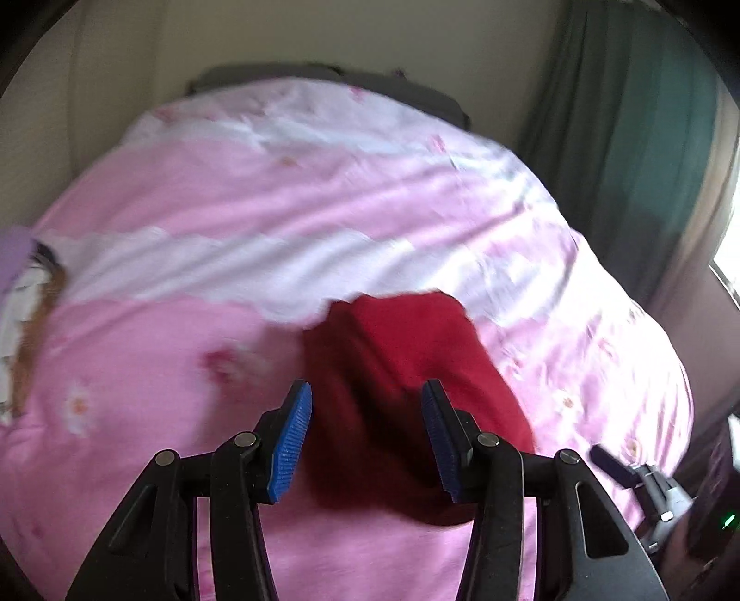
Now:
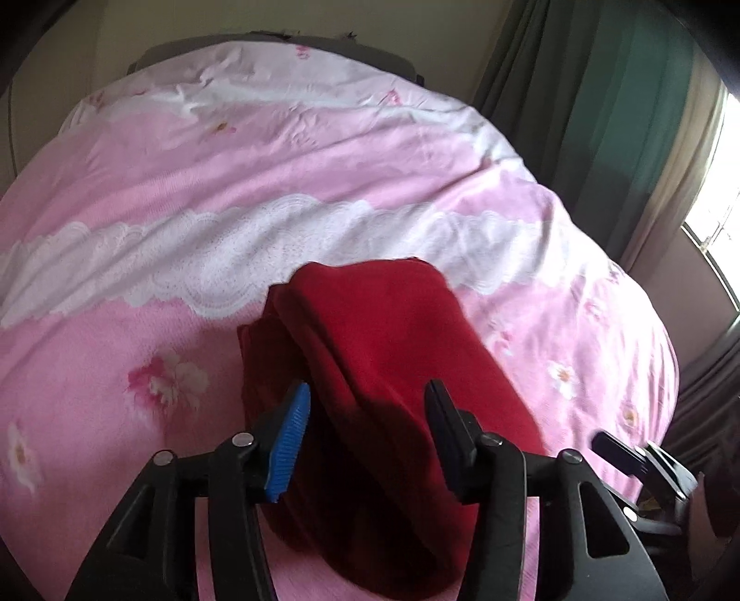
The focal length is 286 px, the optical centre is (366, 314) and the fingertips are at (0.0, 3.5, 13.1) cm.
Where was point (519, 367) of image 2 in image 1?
[527, 391]
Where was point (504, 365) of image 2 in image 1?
[513, 387]
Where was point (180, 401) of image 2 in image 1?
[245, 380]
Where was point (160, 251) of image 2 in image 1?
[235, 263]
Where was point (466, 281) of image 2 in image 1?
[487, 313]
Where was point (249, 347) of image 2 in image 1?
[307, 346]
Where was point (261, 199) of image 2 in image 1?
[321, 230]
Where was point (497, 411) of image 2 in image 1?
[501, 422]
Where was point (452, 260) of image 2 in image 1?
[477, 295]
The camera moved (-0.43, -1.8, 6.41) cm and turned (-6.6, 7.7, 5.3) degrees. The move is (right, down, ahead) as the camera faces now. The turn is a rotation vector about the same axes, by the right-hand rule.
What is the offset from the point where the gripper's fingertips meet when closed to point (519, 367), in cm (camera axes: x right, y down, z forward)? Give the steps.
In image 1: (527, 391)
Lens distortion: too large to triangulate
Depth ≈ 28.4 cm
Right of the camera ≈ 17.3 cm
Down from the camera ≈ 6.0 cm
Offset = (right, down, depth) − fingertips = (17.3, 6.0, 28.4) − (0.0, 3.5, 13.1) = (17.3, 2.5, 15.3) cm
Is that point where the fingertips would close? no
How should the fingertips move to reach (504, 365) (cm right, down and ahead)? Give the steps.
In image 1: (513, 387)
Lens distortion: too large to triangulate
Depth ≈ 28.0 cm
Right of the camera ≈ 15.0 cm
Down from the camera ≈ 5.6 cm
Offset = (right, down, depth) − fingertips = (15.0, 5.6, 28.0) − (0.0, 3.5, 13.1) = (15.0, 2.1, 14.9) cm
Is that point where the fingertips would close? no
